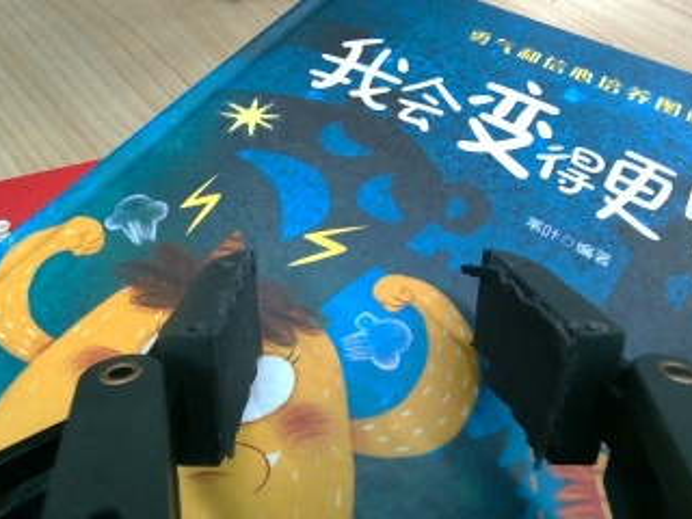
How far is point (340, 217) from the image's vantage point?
12.7cm

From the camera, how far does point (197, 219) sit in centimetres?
12.5

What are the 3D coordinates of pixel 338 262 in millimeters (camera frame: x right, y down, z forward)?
(-2, 1, 119)

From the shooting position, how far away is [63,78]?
0.651 ft

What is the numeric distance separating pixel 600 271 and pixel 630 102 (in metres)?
0.07

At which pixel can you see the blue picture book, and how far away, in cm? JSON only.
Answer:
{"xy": [522, 163], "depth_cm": 13.8}

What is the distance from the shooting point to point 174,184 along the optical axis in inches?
5.18

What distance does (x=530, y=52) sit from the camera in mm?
166

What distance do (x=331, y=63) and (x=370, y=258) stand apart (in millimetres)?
78

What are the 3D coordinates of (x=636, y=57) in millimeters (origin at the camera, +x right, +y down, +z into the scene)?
(101, -70, 166)

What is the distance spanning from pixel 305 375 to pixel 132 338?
4.1 centimetres

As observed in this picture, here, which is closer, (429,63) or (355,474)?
(355,474)

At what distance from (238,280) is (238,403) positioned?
0.067 feet

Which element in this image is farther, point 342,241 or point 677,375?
point 342,241

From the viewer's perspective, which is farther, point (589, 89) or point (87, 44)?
point (87, 44)

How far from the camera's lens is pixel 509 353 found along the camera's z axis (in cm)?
8.1

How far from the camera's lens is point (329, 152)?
139mm

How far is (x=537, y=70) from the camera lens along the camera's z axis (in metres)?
0.16
